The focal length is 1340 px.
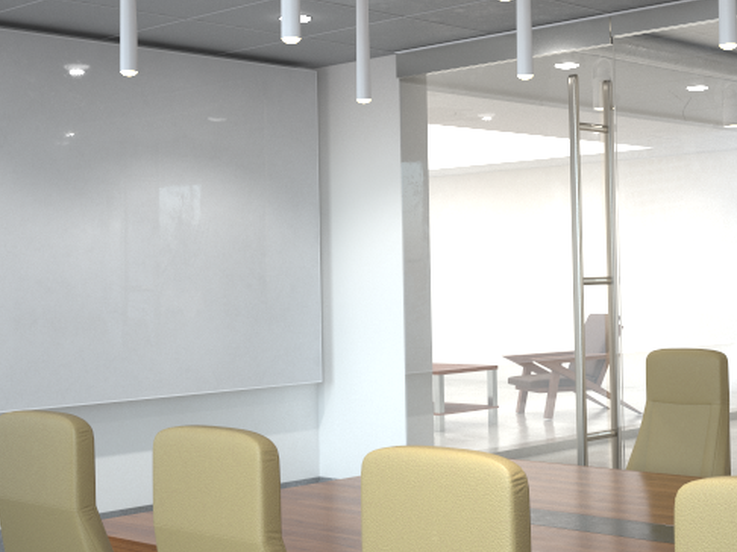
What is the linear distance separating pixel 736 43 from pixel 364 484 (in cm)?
281

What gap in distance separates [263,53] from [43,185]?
212 cm

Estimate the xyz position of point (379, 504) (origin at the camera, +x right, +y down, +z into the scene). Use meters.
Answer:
(0.03, 0.50, 2.95)

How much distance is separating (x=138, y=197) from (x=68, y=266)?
0.73 metres

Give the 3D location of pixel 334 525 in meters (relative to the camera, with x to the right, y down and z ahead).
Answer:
(-0.12, 0.89, 4.85)

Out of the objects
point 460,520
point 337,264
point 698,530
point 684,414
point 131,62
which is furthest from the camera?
point 337,264

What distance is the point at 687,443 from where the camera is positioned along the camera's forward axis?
6316 mm

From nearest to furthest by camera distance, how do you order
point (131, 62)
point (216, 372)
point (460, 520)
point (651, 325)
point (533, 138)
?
point (460, 520) < point (131, 62) < point (651, 325) < point (533, 138) < point (216, 372)

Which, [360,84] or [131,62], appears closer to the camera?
[131,62]

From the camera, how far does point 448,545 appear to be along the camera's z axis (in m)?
2.80

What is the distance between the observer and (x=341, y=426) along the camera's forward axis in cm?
1075

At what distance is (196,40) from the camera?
31.6 ft

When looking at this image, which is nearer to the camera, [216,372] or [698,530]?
[698,530]

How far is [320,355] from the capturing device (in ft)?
35.1

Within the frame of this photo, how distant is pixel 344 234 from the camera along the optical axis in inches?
421

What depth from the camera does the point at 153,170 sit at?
31.5ft

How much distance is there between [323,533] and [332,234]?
6215 millimetres

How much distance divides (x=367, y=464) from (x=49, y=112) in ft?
21.6

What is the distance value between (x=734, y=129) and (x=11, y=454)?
545cm

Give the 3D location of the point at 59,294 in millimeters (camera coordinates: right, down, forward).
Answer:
(-2037, 122, 9079)

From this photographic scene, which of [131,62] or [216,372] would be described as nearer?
[131,62]

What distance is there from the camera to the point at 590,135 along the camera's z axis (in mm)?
8929

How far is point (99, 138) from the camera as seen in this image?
9.30 meters
